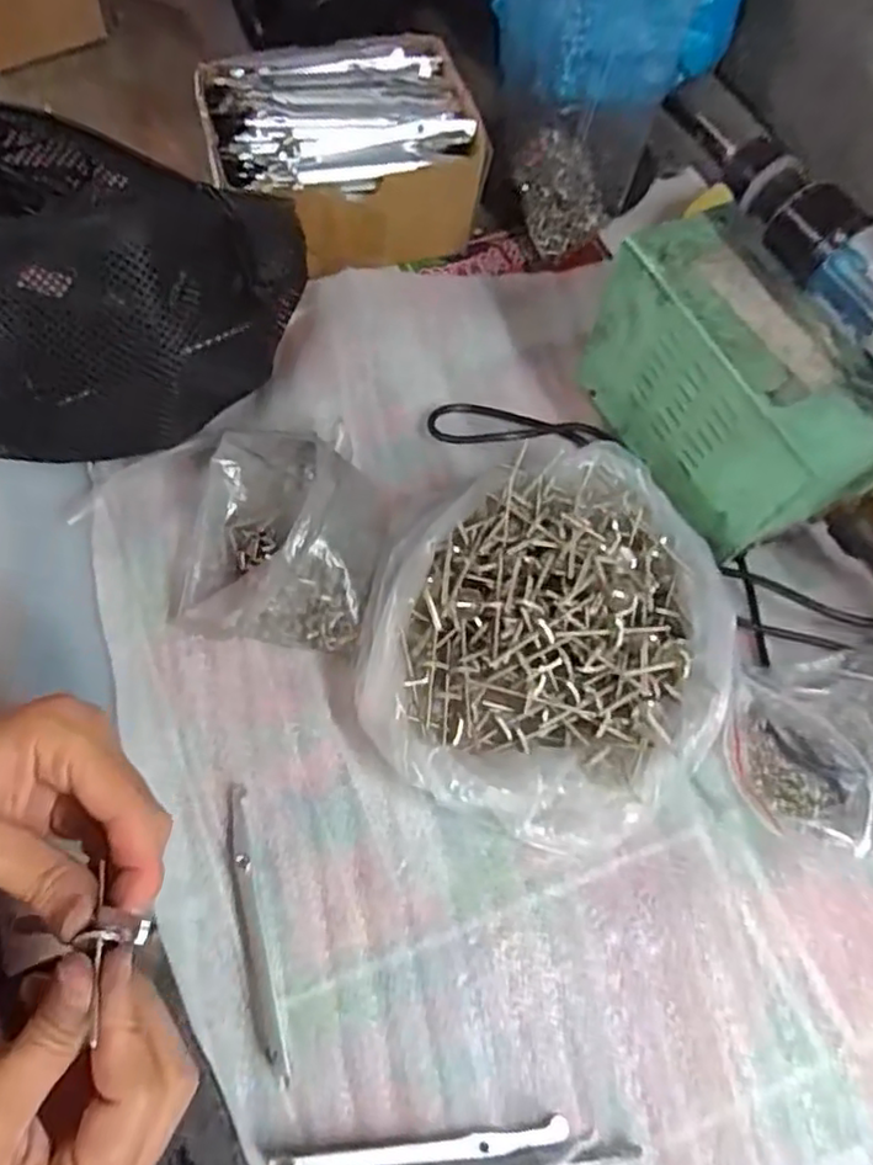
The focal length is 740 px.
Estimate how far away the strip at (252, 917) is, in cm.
33.5
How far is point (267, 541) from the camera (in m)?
0.37
